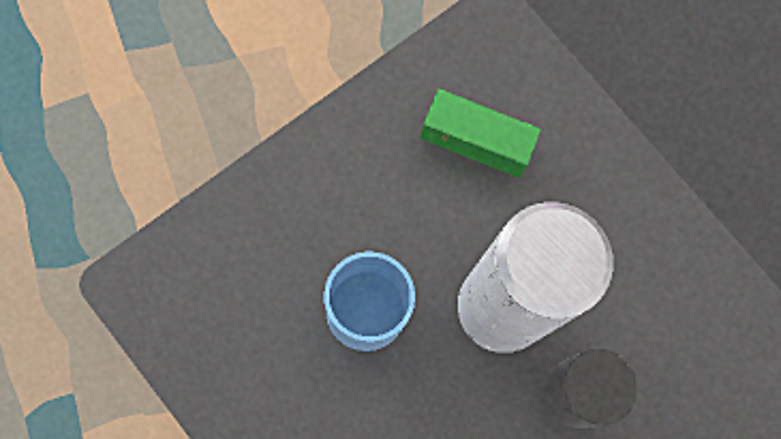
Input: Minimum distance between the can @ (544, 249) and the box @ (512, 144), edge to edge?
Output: About 5.4 centimetres
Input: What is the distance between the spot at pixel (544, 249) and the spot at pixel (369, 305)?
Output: About 14.5 centimetres
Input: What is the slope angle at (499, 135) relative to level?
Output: About 0 deg
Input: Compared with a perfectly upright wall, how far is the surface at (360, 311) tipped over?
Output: About 90 deg
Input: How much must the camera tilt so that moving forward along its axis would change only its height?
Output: About 16 deg
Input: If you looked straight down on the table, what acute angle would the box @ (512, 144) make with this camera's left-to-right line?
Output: About 22 deg
